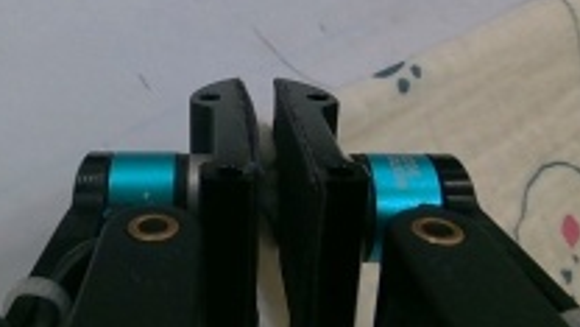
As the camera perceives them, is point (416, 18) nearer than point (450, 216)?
No

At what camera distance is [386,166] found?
0.084 m

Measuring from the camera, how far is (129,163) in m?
0.084

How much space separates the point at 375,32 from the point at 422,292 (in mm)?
155

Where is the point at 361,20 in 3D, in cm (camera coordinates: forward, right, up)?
(20.9, 2.4, 4.9)

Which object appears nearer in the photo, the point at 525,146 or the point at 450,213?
the point at 450,213

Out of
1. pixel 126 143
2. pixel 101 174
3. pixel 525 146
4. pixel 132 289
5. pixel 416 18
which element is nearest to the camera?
pixel 132 289

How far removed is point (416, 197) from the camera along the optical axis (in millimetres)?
82

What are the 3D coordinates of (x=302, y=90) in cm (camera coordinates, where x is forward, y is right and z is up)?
(10.2, 0.2, 1.2)

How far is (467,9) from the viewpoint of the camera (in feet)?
0.754

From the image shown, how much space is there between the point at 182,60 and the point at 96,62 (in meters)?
0.026

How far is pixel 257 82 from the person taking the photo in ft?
0.598

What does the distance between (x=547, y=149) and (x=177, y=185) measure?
13.4 cm

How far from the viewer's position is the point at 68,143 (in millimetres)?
153

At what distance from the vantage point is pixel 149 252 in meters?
0.065

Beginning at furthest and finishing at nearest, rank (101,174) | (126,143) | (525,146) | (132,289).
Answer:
(525,146) > (126,143) > (101,174) > (132,289)

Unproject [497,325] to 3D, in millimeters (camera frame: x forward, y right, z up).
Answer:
(61, 19, -15)

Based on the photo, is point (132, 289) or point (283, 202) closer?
point (132, 289)

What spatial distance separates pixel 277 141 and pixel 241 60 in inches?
3.58

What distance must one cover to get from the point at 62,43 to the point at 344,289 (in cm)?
12.2

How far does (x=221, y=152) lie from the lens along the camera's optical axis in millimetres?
83

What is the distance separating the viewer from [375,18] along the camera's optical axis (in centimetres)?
21.2
